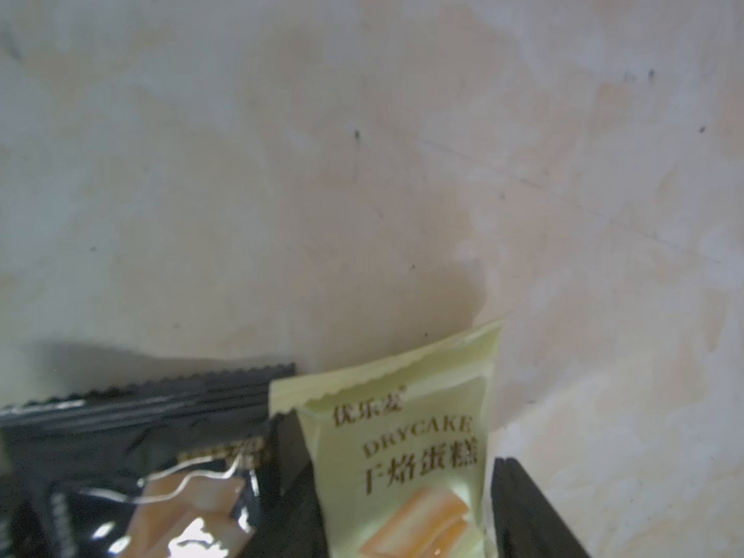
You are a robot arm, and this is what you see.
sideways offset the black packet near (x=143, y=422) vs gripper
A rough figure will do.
6 centimeters to the left or so.
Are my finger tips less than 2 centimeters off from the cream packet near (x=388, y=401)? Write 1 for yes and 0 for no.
0
